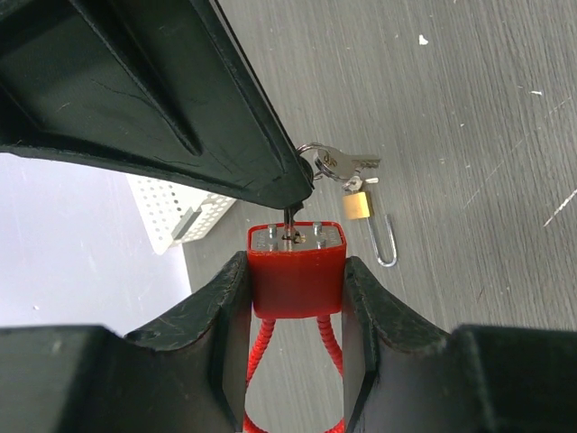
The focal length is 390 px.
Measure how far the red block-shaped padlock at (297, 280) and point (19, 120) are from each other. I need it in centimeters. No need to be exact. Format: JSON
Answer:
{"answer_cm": 9}
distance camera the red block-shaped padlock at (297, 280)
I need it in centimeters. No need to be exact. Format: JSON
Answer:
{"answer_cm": 13}
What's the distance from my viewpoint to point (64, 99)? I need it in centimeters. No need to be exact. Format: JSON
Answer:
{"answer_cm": 10}
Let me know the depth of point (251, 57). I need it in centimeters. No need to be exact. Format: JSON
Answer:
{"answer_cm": 50}
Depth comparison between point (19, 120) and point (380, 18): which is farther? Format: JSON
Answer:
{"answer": "point (380, 18)"}
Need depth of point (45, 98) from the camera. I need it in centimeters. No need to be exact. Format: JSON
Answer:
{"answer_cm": 10}
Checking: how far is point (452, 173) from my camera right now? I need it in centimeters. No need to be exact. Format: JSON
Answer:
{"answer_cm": 33}
